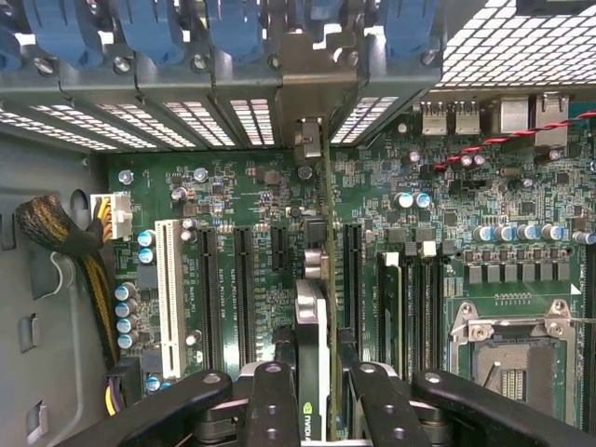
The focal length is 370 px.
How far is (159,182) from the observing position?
0.672 feet

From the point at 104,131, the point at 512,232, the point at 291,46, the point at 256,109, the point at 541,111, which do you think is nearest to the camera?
the point at 291,46

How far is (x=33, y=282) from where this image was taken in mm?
153

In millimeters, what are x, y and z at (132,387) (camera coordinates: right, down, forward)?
(-89, 87, 197)

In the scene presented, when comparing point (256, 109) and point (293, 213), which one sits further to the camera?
point (293, 213)

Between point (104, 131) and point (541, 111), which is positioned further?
point (541, 111)

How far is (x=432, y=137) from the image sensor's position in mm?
204

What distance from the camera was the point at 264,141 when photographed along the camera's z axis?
0.596 feet

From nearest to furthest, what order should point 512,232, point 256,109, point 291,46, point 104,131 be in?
point 291,46, point 256,109, point 104,131, point 512,232

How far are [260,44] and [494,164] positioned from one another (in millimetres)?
171

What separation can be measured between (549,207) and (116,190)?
24.9cm

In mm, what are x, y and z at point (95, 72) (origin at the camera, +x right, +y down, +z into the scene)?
(-53, -41, 95)

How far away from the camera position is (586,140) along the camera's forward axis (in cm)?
21.0

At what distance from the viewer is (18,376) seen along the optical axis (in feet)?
0.47

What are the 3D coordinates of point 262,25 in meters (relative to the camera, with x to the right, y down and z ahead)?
(-0.009, -0.050, 0.090)

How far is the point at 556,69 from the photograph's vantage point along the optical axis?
0.15m

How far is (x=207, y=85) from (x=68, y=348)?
150mm

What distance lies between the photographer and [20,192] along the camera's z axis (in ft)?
0.48

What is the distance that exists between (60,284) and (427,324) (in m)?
0.19

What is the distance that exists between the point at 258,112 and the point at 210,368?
150 millimetres

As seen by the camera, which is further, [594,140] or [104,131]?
[594,140]

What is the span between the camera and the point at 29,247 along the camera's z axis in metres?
0.15

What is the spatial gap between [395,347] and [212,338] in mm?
104
